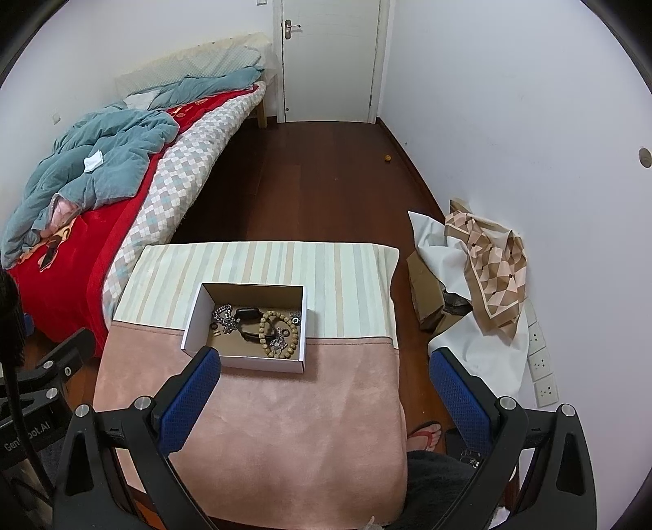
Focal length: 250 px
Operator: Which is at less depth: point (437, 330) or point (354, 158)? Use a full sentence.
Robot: Looking at point (437, 330) and point (354, 158), the camera sits closer to point (437, 330).
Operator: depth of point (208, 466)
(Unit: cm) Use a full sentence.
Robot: Point (208, 466) lies at roughly 27.3 cm from the camera.
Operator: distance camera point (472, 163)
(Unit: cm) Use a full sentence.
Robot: The range from the camera to point (472, 163) is 85.7 cm.
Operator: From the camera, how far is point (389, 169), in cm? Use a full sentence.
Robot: In this image, the depth of point (389, 169) is roughly 157.6 cm.
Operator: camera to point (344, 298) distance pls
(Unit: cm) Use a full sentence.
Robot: The estimated depth of point (344, 298) from the camera is 46.0 cm.
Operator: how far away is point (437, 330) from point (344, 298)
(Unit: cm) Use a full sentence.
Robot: The real-world distance between point (344, 298) and point (437, 330) is approximately 48.2 cm.
